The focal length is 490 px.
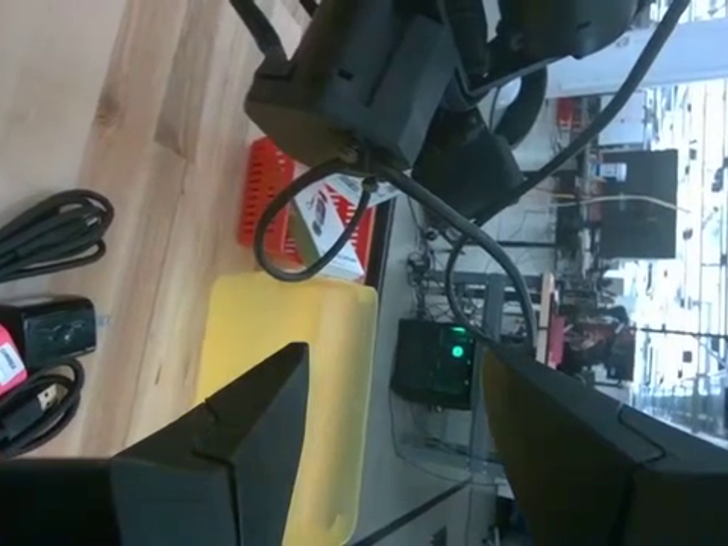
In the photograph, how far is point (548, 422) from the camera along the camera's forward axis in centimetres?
7.8

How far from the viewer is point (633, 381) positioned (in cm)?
311.9

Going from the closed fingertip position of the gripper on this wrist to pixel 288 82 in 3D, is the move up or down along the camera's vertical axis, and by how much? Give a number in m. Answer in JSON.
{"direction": "up", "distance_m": 0.093}

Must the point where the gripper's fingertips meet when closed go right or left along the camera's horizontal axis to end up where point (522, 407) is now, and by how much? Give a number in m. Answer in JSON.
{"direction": "right", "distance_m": 0.020}

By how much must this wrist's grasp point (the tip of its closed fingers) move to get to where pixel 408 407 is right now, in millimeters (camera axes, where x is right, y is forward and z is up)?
(283, 3116, -862)

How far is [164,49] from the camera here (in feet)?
1.088

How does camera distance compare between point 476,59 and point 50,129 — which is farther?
point 50,129

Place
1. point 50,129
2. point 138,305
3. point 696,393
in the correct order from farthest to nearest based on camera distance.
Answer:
point 696,393
point 138,305
point 50,129

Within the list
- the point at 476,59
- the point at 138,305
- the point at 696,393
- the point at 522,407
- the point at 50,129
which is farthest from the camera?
the point at 696,393

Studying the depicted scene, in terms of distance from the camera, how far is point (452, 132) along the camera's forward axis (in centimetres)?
29.1

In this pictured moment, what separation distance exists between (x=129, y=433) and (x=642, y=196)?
10.894ft

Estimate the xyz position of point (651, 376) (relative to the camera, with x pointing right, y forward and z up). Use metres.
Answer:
(1.858, 3.206, -0.674)

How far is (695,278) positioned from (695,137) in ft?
3.142

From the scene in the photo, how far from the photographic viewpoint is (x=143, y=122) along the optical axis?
0.320m

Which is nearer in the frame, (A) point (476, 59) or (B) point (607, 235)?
(A) point (476, 59)

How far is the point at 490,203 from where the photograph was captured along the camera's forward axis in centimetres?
28.8

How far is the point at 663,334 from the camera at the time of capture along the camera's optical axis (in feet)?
10.556

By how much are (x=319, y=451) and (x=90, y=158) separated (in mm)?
365

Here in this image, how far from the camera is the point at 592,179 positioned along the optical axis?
3141mm

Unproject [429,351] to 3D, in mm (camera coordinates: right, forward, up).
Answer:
(395, 2975, -472)

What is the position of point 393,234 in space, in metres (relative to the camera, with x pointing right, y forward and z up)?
(0.174, 2.949, 0.229)

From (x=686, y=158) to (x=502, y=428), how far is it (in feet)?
12.799

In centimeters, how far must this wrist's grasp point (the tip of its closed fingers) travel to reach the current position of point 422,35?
14.1

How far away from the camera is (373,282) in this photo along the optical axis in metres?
0.641

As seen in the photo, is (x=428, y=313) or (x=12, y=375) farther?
(x=428, y=313)

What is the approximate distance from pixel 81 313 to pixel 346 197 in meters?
0.314

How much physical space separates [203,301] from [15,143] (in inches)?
6.59
